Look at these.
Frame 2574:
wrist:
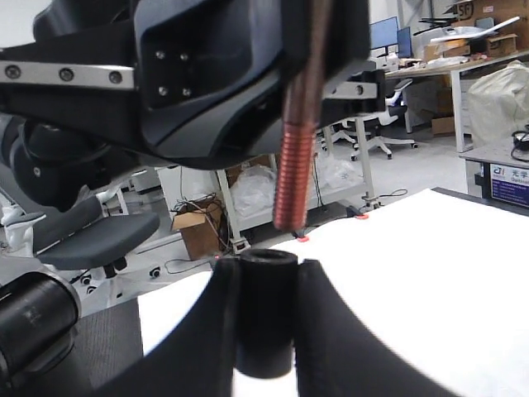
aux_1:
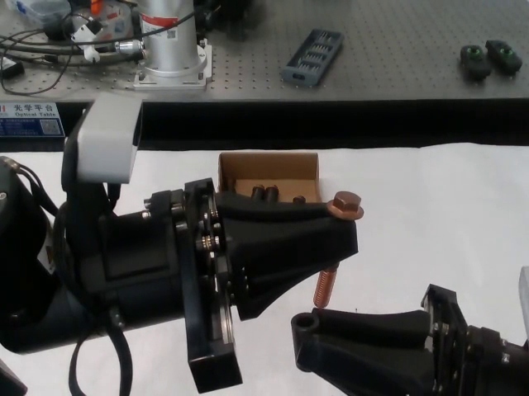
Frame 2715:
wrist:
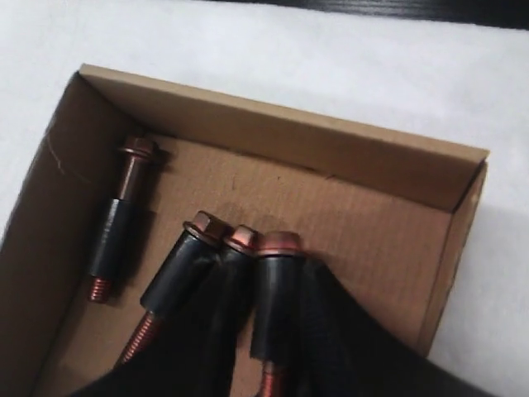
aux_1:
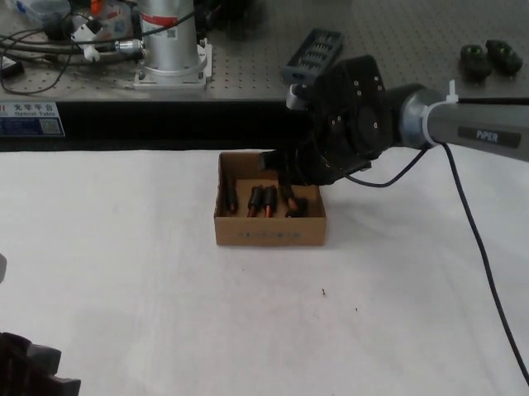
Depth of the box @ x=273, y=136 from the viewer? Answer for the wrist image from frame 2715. 0.15 m.
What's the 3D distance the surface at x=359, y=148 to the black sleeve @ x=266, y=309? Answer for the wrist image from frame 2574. 2.57 m.
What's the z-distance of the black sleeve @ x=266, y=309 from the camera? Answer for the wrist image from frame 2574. 0.10 m.
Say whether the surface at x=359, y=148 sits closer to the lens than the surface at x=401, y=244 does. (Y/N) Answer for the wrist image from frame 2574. N.
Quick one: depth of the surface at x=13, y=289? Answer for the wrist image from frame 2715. 0.15 m.
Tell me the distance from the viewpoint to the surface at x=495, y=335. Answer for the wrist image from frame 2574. 0.41 m.
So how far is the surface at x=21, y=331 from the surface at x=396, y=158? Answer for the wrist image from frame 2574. 3.52 m.
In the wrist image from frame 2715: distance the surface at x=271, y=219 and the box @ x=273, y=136 0.04 m.
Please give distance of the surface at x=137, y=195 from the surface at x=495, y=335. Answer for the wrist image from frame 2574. 4.21 m.
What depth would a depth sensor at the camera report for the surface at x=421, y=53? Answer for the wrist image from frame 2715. 0.19 m.
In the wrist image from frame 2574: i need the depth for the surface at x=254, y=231 2.65 m.
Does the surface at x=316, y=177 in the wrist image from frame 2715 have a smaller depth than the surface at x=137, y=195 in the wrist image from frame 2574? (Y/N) Y.
